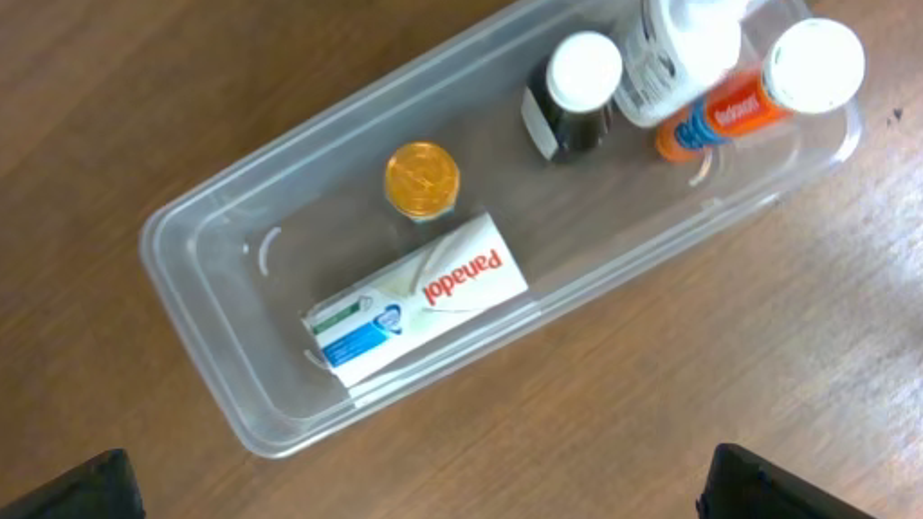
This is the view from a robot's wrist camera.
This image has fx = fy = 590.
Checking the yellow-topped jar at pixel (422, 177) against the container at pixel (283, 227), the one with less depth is the yellow-topped jar.
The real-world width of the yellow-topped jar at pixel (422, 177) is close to 1.6 in.
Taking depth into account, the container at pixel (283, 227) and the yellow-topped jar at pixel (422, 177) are 4.3 in apart.
